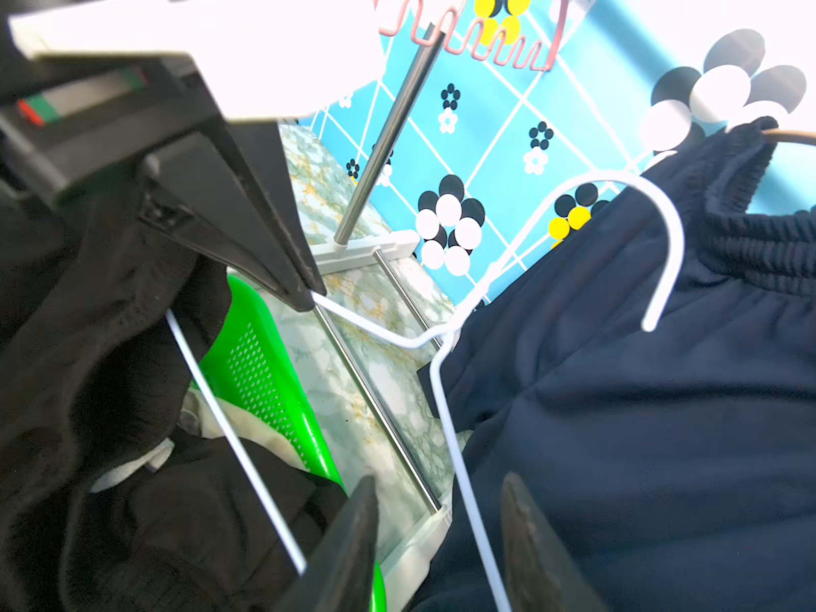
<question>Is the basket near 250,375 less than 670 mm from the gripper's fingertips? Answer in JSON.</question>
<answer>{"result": true}</answer>
